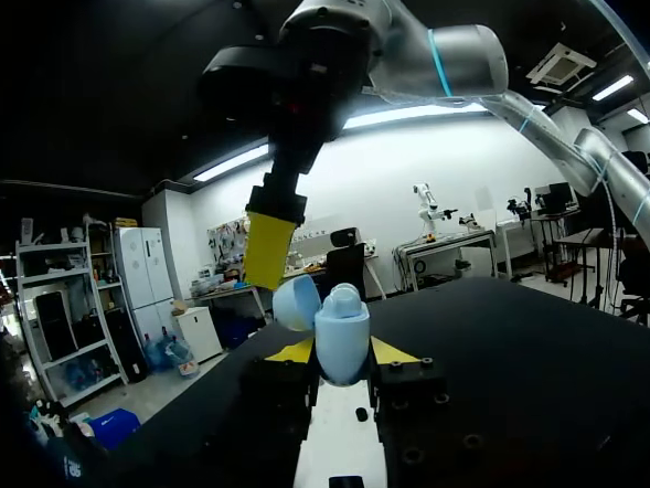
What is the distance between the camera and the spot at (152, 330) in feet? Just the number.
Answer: 7.6
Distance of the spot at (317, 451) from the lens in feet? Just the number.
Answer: 0.5
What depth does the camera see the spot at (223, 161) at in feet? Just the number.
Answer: 9.7
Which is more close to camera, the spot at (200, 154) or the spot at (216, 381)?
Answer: spot at (216, 381)
